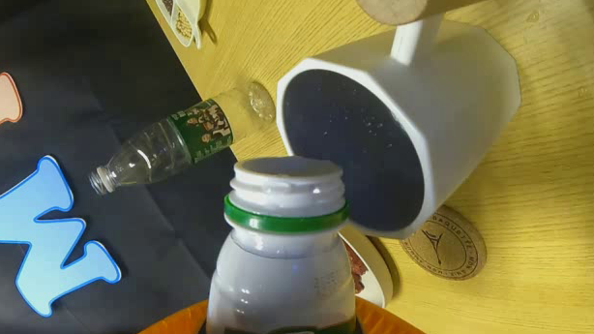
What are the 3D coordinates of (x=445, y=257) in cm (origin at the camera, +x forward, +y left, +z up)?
(23.5, -12.5, -8.5)

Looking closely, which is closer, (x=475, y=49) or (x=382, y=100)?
(x=382, y=100)

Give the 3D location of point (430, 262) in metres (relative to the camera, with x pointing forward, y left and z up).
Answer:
(0.256, -0.121, -0.098)

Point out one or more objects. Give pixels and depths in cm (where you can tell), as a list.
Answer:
- round coaster (444, 243): 22.9 cm
- clear plastic bottle (173, 145)
- white cup (411, 123): 7.5 cm

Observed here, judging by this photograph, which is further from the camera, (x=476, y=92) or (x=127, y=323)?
(x=127, y=323)

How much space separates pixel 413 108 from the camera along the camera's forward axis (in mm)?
77

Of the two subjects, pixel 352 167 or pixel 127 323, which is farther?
pixel 127 323

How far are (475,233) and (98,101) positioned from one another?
774 mm

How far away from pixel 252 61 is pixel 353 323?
32.9 centimetres

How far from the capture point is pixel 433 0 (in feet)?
0.175

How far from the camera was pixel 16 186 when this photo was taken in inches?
20.90

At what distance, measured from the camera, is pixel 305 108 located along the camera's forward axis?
115mm

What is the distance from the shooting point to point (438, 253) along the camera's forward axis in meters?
0.240

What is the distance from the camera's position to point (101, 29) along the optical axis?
2.170 ft

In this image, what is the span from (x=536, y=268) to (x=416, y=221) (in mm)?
162

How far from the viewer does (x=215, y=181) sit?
2.189ft

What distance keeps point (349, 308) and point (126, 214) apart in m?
0.631

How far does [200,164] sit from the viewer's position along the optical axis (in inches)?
26.26
